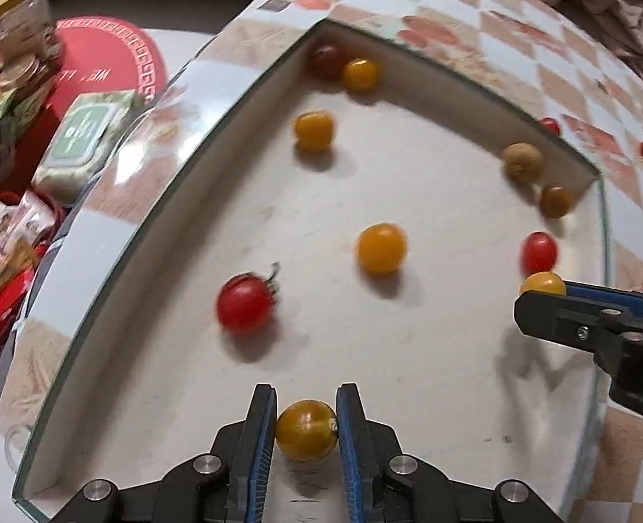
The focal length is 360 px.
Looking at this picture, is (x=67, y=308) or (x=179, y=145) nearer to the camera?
(x=67, y=308)

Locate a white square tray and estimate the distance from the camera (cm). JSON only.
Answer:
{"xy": [421, 346], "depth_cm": 15.2}

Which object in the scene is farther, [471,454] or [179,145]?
[179,145]

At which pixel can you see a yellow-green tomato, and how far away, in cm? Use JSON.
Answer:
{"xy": [304, 429], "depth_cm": 10.9}

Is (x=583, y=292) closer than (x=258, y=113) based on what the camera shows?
Yes

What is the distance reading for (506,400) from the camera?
0.15 m

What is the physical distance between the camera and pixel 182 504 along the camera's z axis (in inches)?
2.20

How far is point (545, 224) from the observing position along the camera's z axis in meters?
0.20

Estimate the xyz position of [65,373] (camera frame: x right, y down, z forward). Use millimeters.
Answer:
(-89, 37, 99)

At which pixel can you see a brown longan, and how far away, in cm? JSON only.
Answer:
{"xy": [523, 160], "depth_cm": 19.0}

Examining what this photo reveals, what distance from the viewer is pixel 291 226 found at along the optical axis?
0.542ft

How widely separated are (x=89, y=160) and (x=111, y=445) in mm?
312

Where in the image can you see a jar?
(10, 18)

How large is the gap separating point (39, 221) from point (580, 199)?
479 millimetres

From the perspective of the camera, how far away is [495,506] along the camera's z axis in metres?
0.06

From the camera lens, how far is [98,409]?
0.397 ft

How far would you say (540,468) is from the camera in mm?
134

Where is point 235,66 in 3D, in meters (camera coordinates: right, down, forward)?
(-0.054, -0.129, 0.210)

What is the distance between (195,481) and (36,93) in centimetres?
45.1

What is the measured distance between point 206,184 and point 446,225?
120 millimetres

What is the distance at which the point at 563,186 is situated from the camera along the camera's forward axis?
21.1cm
